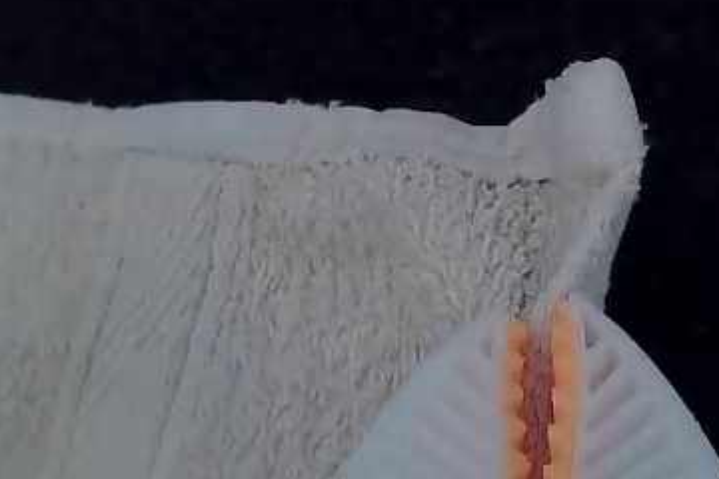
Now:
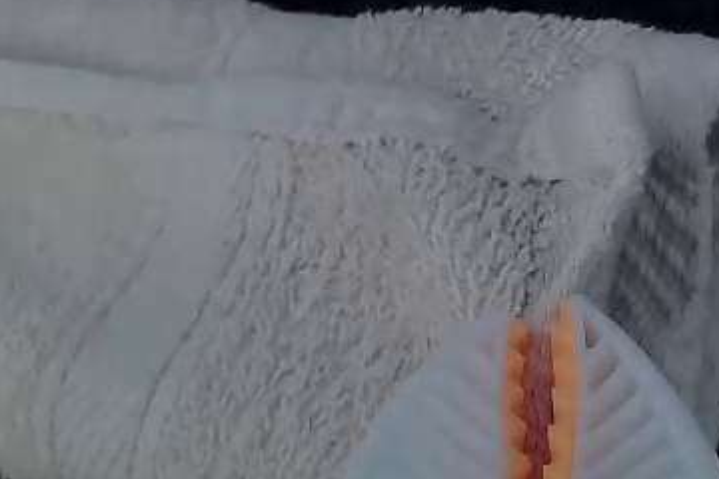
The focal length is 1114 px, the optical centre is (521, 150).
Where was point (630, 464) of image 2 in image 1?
moved
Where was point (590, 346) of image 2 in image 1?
moved
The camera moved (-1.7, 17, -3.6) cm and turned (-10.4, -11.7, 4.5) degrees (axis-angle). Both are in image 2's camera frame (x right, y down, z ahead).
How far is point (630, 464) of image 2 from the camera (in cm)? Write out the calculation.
Match in image 1: it moved, so can't triangulate
Depth by eye ≈ 10.6 cm
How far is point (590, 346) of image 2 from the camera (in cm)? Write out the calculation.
Match in image 1: it moved, so can't triangulate
Depth by eye ≈ 11.6 cm
